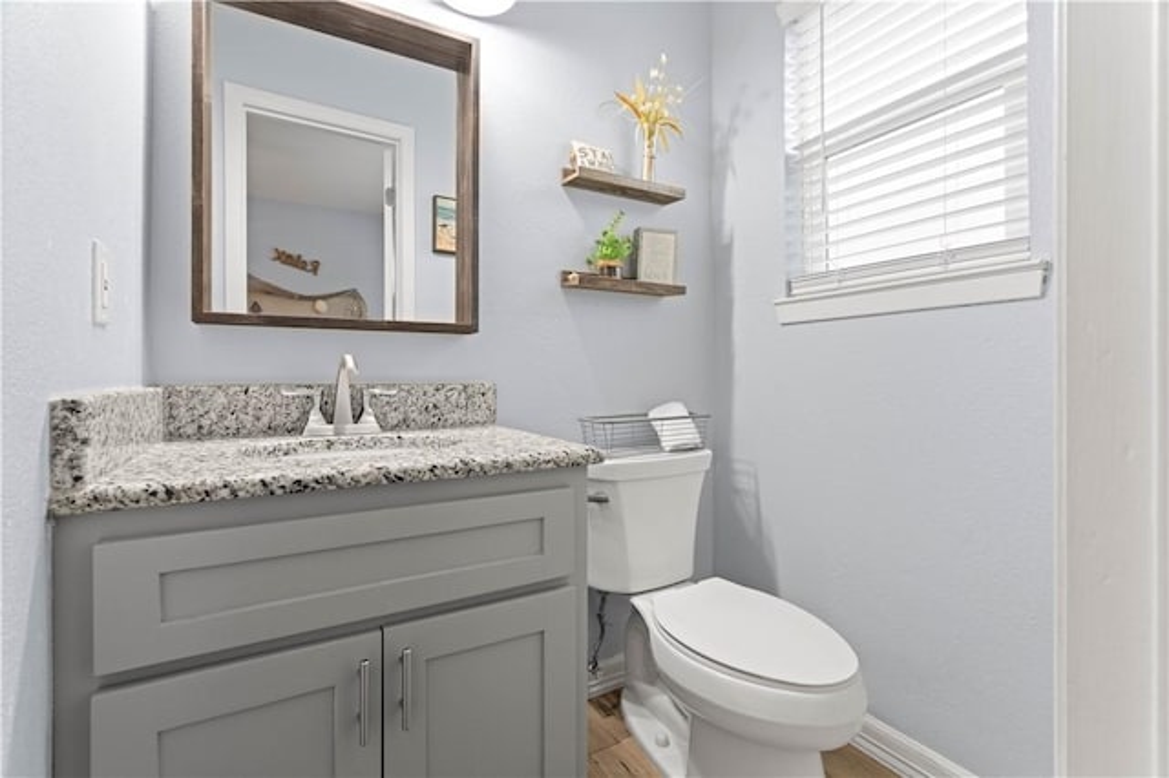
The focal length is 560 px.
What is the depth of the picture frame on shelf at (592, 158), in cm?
167.6
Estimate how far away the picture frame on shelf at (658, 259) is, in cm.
177.8
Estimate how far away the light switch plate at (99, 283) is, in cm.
81.0
